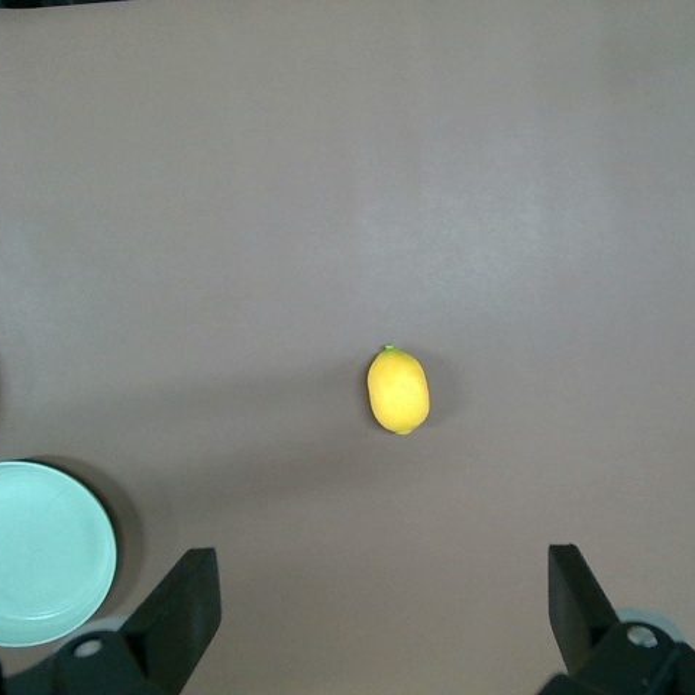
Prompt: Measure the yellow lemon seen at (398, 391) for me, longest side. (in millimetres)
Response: Around 90 millimetres, longest side.

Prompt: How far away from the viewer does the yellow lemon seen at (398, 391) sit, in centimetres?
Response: 54.6 centimetres or so.

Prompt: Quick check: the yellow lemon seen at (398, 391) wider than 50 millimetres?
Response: yes

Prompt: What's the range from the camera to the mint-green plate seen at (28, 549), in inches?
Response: 23.0 inches.

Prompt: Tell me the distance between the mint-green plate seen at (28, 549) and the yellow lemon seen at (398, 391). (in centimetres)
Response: Close to 43.0 centimetres.

